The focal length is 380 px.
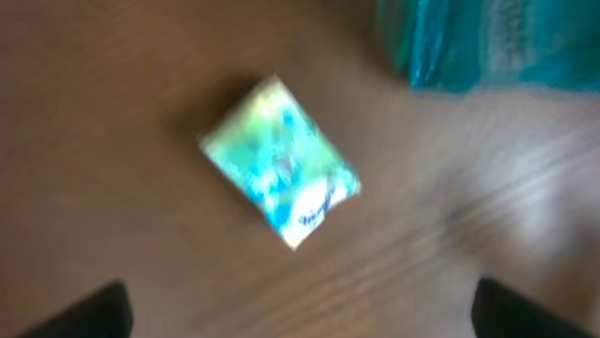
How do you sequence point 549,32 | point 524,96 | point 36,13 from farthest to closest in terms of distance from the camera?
point 524,96 → point 36,13 → point 549,32

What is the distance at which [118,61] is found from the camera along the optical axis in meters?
0.187

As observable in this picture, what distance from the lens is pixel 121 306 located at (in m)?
0.091

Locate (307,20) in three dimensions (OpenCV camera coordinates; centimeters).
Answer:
(0.4, -7.8, 20.0)

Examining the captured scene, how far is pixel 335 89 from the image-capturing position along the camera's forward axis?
210 mm

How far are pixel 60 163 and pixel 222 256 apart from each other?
3.75 inches

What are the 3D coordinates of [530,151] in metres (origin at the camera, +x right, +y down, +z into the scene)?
(0.148, -0.011, 0.241)

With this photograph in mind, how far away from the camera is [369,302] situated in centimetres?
23.9

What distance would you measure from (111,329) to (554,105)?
10.51 inches

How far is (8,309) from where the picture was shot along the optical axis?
0.198m

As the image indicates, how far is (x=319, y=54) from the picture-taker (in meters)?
0.205

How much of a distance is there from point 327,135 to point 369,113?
2.8 centimetres

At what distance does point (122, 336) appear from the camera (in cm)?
9.1

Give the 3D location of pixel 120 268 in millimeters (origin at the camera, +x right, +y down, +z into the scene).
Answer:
(-97, 53, 206)

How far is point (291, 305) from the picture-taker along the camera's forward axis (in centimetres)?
22.9

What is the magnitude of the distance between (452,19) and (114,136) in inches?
6.87

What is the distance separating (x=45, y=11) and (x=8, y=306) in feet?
0.493

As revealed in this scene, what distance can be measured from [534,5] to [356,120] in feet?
0.348

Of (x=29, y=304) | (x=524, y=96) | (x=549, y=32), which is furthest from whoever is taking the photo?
(x=524, y=96)

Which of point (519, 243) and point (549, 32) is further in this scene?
point (519, 243)

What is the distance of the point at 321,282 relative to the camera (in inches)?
9.06

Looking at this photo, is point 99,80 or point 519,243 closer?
point 99,80

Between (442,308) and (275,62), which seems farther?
(442,308)
